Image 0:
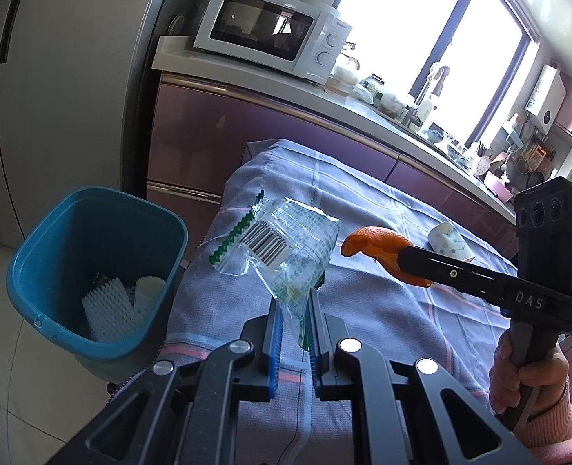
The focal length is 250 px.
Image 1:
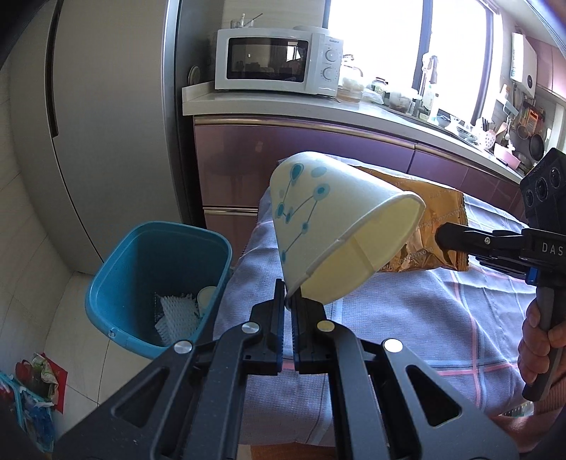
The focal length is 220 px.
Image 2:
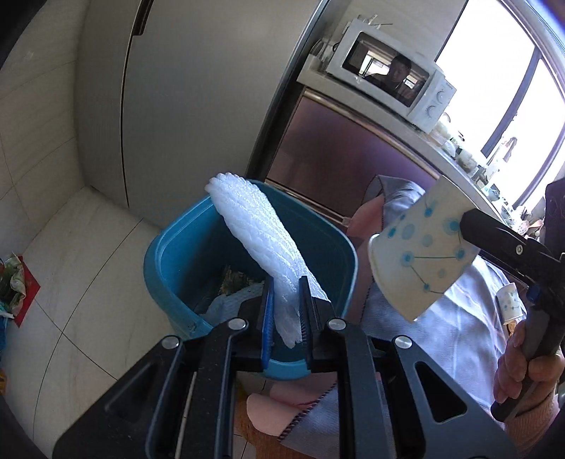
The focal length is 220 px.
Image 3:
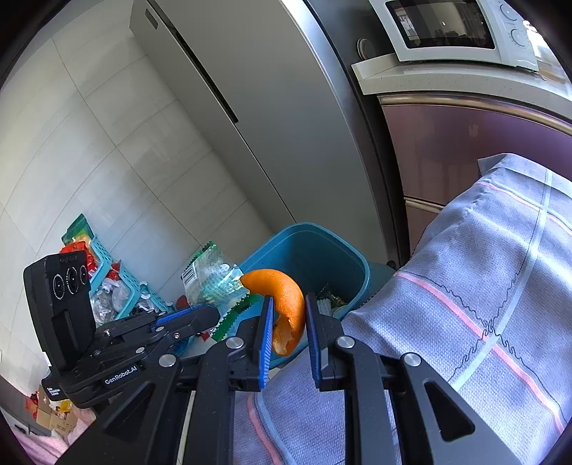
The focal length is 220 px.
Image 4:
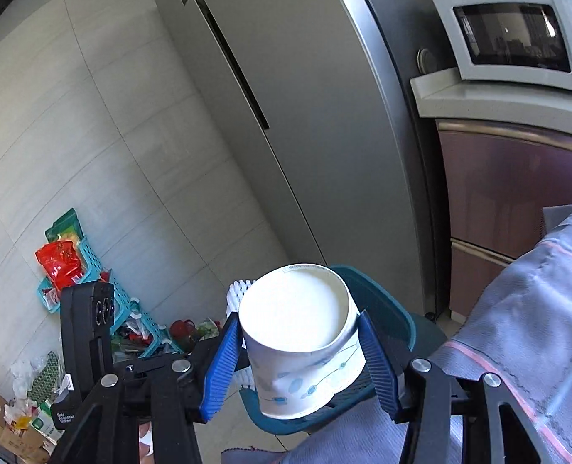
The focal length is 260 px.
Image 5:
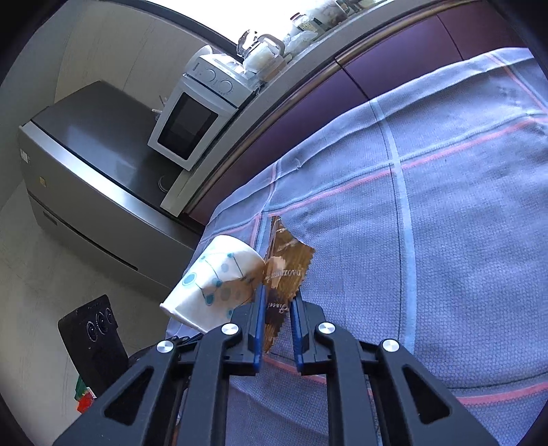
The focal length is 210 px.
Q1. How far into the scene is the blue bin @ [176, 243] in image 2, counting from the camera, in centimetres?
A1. Somewhere near 19.8 cm.

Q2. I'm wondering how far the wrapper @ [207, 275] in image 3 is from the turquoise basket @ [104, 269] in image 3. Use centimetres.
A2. It's about 100.1 cm.

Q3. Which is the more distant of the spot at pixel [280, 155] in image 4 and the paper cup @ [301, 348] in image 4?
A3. It would be the spot at pixel [280, 155] in image 4.

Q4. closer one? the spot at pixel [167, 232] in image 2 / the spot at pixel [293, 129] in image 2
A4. The spot at pixel [167, 232] in image 2 is nearer.

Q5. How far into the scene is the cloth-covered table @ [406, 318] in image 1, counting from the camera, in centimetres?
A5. The camera is 17.4 cm from the cloth-covered table @ [406, 318] in image 1.

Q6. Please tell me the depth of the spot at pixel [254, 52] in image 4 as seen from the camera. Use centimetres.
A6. It's roughly 59.1 cm from the lens.

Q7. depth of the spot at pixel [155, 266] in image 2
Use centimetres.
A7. About 15.4 cm.

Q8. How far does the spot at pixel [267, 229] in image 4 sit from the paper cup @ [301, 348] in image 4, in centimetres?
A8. Around 135.8 cm, point to point.

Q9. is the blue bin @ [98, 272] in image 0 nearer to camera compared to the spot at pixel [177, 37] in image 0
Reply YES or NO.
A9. YES.

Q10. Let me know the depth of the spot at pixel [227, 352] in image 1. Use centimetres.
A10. I'd estimate 6.3 cm.

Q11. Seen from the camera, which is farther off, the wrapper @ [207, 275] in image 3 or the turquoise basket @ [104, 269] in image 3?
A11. The turquoise basket is further away.

